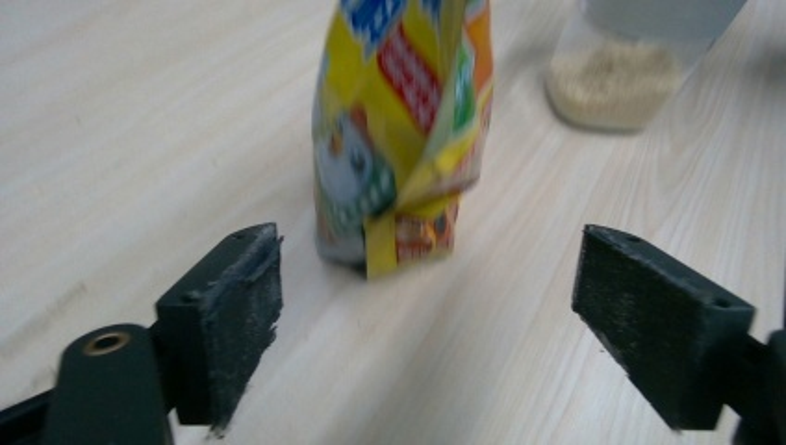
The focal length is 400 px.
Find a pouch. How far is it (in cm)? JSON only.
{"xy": [399, 139], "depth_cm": 12.4}
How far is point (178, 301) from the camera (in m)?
0.07
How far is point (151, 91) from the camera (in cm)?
27.2
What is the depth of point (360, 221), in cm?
15.1
